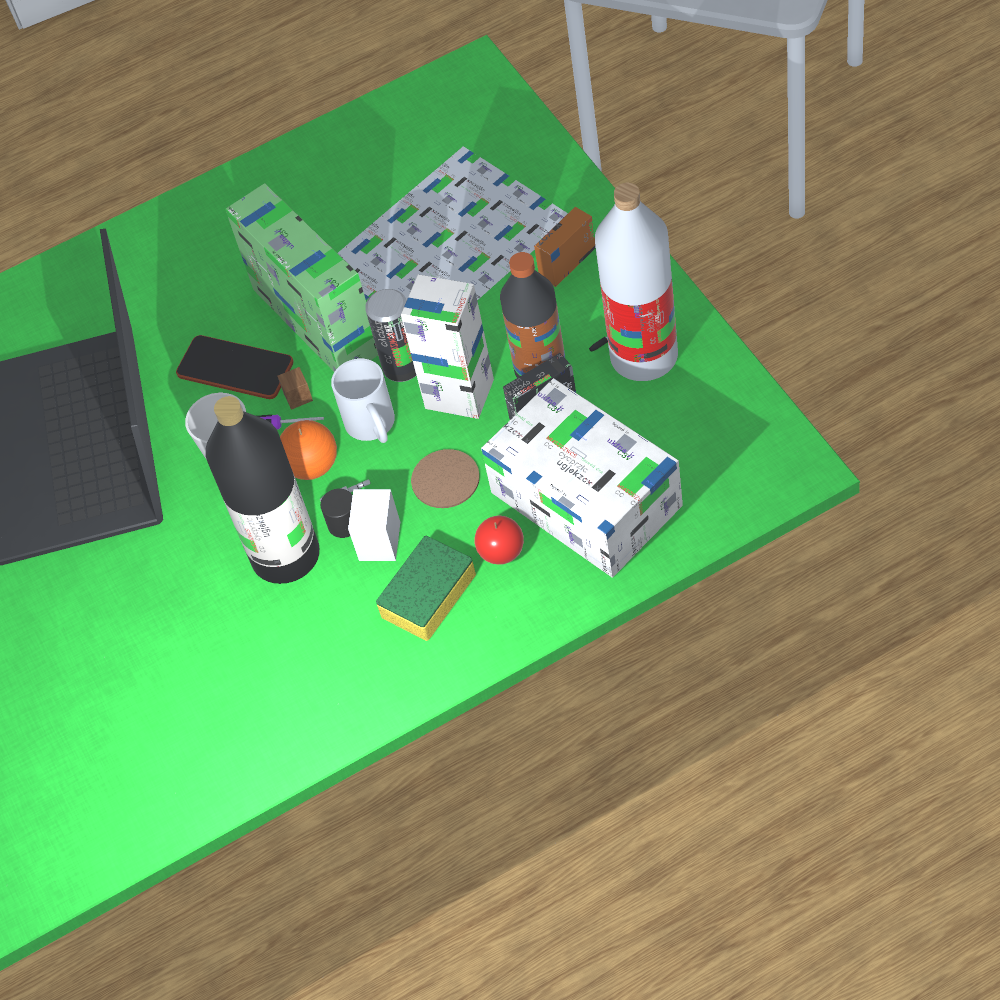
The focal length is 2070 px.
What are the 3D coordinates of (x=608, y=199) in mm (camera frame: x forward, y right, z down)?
(2832, 148, -410)

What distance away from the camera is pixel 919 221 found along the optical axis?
361.2cm

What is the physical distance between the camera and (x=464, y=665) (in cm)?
245.8

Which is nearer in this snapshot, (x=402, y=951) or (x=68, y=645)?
(x=68, y=645)

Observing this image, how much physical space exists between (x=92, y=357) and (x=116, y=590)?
36.8cm

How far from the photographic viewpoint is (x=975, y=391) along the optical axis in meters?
3.40

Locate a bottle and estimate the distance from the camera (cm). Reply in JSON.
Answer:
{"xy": [530, 315], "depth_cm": 254.8}

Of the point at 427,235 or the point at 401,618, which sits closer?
the point at 401,618

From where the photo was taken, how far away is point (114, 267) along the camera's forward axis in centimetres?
265.6

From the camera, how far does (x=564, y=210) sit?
2.83m

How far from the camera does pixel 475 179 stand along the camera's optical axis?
2.88m

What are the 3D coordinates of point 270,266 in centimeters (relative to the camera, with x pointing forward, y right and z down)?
(266.8, -29.5, -30.0)

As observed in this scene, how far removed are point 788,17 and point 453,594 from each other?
1.29m

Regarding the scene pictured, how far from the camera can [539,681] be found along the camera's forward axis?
3.20m

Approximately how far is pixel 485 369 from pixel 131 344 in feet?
1.53

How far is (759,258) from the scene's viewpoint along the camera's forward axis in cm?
361.0

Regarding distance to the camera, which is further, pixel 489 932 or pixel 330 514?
pixel 489 932

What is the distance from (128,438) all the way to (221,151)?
1.35 meters
